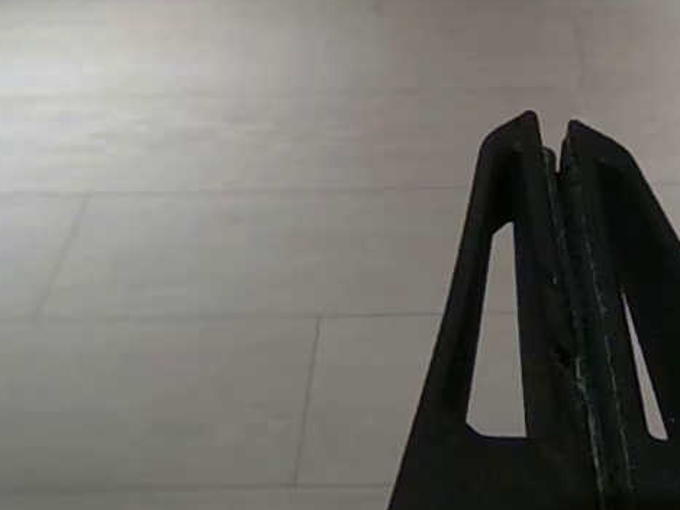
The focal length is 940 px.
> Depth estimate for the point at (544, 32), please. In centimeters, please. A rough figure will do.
around 131 cm
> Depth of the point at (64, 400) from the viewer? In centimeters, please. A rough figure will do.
around 96 cm
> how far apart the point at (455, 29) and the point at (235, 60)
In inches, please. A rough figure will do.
around 12 in
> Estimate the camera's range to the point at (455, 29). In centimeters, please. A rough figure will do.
around 134 cm
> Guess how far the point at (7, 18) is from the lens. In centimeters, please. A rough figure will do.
around 148 cm
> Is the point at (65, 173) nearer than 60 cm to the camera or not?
nope
